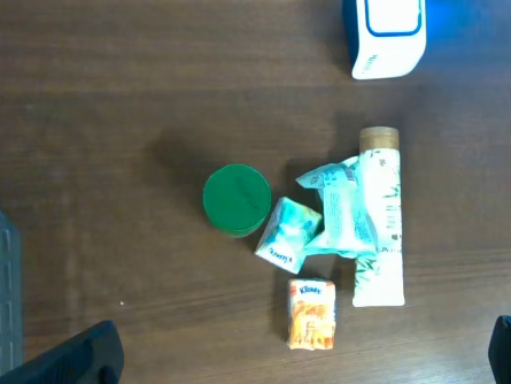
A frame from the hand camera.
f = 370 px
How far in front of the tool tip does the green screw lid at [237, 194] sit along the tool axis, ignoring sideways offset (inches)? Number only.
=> 10.2
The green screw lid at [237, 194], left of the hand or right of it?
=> left
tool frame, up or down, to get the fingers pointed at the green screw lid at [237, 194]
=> down
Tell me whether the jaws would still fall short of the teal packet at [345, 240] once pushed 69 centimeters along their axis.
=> no
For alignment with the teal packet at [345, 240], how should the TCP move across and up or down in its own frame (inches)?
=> right: 1.5 and down: 5.5
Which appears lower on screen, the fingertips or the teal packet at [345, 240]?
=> the fingertips
